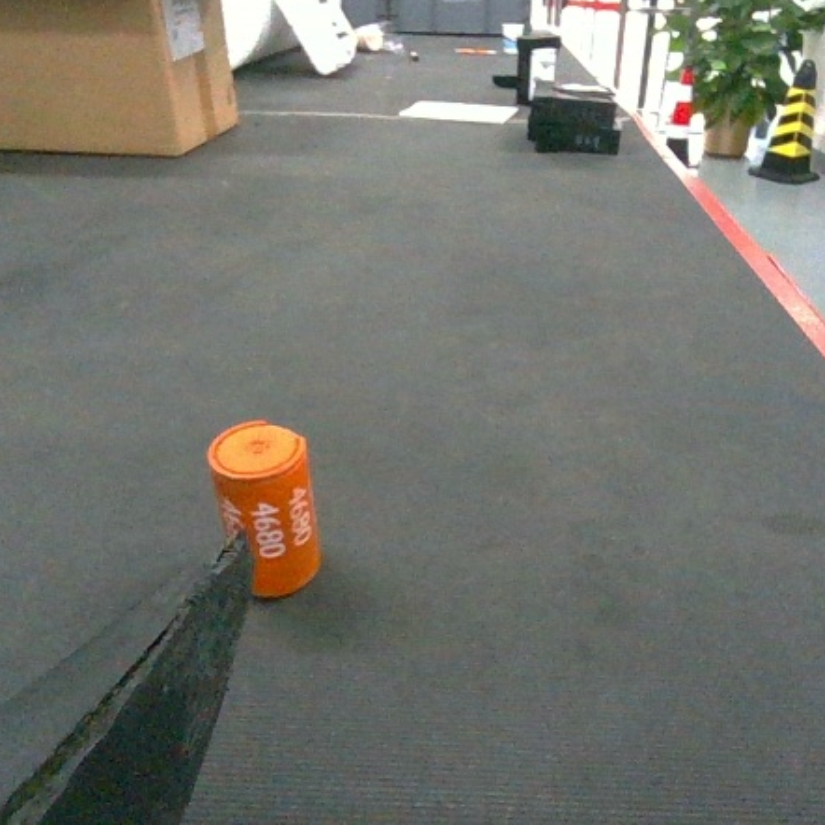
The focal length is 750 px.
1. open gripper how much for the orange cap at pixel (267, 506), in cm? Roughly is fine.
4
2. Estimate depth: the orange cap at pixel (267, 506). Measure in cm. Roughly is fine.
35
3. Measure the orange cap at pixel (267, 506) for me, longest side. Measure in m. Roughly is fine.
0.09
